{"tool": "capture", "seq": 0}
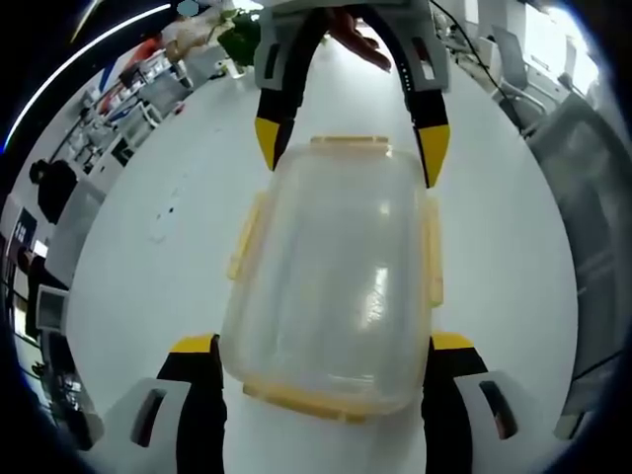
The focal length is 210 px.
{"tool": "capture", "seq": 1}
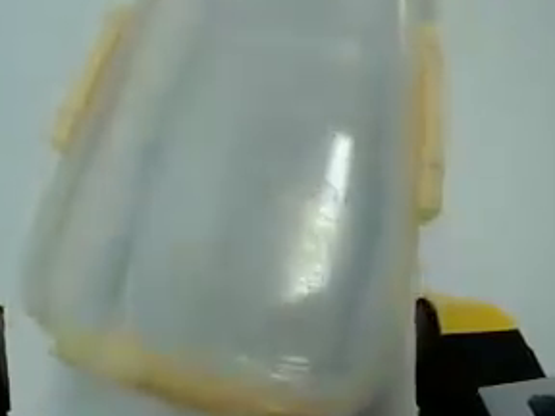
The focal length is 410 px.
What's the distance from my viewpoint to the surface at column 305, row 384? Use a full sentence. From the lens, the surface at column 305, row 384 is about 6.1 in away.
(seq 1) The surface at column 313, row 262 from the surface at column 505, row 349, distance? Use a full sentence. The direct distance between the surface at column 313, row 262 and the surface at column 505, row 349 works out to 3.9 in.
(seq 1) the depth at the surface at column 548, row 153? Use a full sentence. The surface at column 548, row 153 has a depth from the camera of 7.0 in.
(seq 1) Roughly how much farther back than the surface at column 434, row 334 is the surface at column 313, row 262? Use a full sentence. From the viewpoint, the surface at column 313, row 262 is farther than the surface at column 434, row 334 by approximately 3.0 in.
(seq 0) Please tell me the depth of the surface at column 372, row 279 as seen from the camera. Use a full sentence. The camera sees the surface at column 372, row 279 at a depth of 6.7 in.
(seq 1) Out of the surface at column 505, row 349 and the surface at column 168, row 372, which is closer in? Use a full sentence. Comparing the surface at column 505, row 349 with the surface at column 168, row 372, the nearer to the camera is the surface at column 505, row 349.
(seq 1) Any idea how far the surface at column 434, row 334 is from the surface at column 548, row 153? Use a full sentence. From the surface at column 434, row 334 to the surface at column 548, row 153 it is 5.6 in.
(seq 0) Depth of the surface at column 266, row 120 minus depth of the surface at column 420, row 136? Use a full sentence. The difference in camera distance, the surface at column 266, row 120 minus the surface at column 420, row 136, is 0.8 in.
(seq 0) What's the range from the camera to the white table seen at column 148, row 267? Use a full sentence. The range from the camera to the white table seen at column 148, row 267 is 8.9 in.
